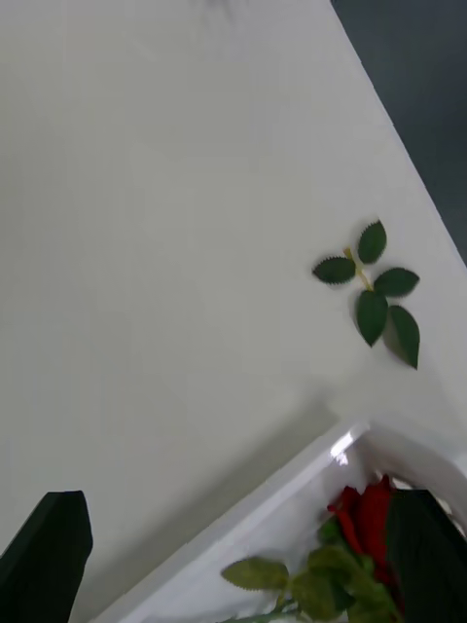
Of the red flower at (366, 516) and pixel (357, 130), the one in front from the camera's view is the red flower at (366, 516).
